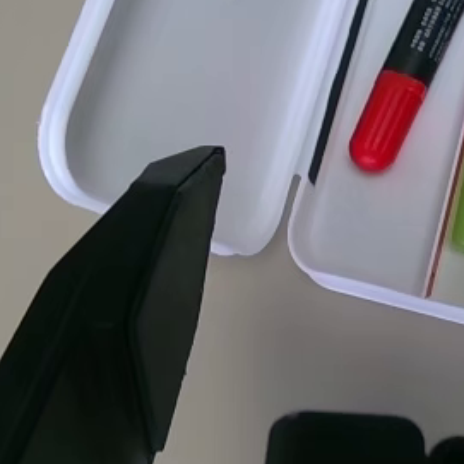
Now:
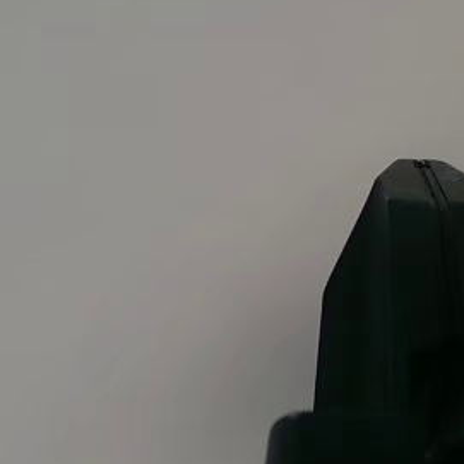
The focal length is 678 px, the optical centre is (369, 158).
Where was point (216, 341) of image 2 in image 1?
out of view
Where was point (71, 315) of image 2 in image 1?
out of view
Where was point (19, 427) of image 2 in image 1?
out of view
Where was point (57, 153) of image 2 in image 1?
out of view
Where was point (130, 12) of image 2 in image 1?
out of view
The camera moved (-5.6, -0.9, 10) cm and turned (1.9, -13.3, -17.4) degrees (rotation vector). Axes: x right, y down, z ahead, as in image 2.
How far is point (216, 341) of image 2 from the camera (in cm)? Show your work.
In image 1: out of view, so can't triangulate
Depth by eye ≈ 16.9 cm
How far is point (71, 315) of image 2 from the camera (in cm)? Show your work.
In image 1: out of view, so can't triangulate
Depth by eye ≈ 18.7 cm
